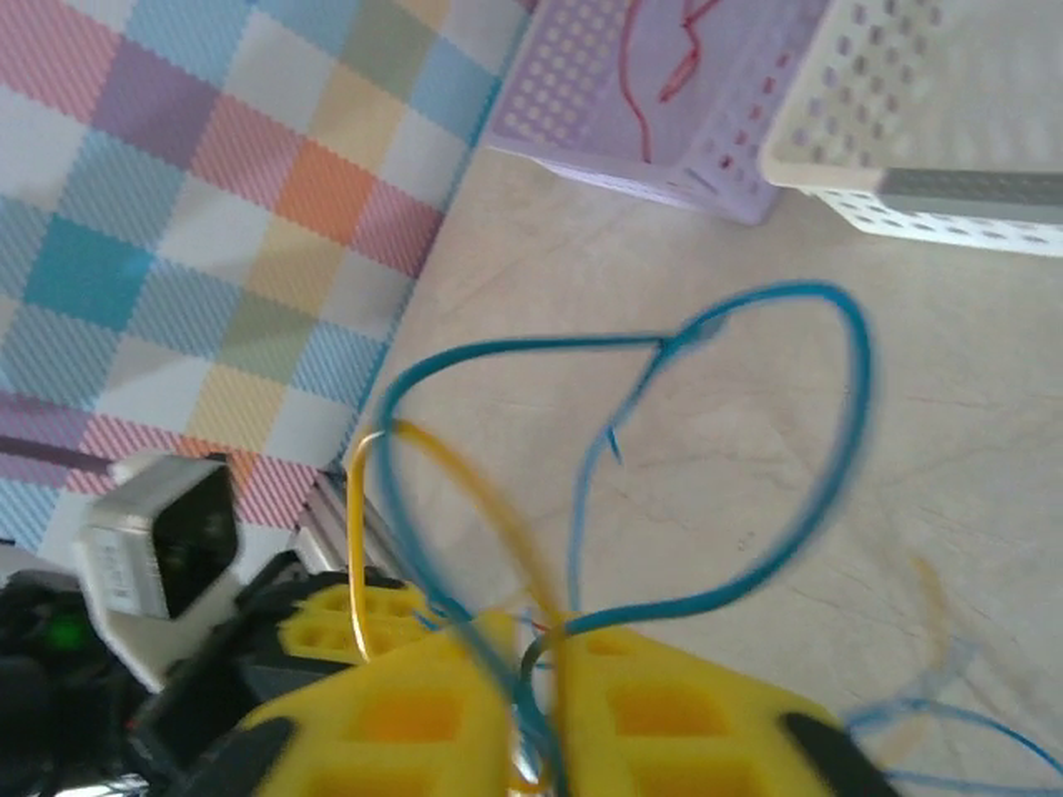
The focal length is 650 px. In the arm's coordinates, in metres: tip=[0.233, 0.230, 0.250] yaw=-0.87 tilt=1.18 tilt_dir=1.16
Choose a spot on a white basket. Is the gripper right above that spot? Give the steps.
White basket: at (920, 117)
Where the gripper would land: (1020, 715)
Gap right in the image ≈ 0.049 m (as if seen from straight overhead; perspective puts the point's pixel left of the landing spot)
Gap up in the image ≈ 0.267 m
Image right, in the arm's axes = (cos(yaw), sin(yaw)) = (cos(-0.87), sin(-0.87)) = (0.645, -0.764)
Image up, in the arm's axes = (-sin(yaw), cos(yaw)) = (0.764, 0.645)
Move = gap right × image right + gap up × image up = 0.049 × (0.645, -0.764) + 0.267 × (0.764, 0.645) = (0.236, 0.135) m
New position = tip + move = (0.233, 0.230) + (0.236, 0.135) = (0.469, 0.365) m
Length of the move = √(0.236² + 0.135²) = 0.272 m
Lined up (within 0.02 m)? 0.272 ≥ 0.02, so no
